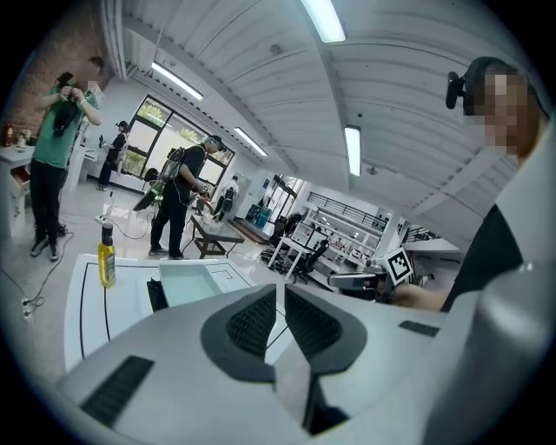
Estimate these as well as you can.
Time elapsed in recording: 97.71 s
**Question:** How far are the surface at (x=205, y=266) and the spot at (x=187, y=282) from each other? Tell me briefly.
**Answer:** Around 0.09m, point to point.

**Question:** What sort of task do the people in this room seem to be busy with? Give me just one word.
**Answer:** Training

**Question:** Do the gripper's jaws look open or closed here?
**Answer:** Slightly open

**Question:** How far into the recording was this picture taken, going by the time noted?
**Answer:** 97.71 seconds

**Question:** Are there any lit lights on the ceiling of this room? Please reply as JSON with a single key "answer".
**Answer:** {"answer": "yes"}

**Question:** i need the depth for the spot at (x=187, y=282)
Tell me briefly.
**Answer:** Roughly 0.33m.

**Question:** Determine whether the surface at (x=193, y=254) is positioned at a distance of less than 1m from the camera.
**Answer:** no

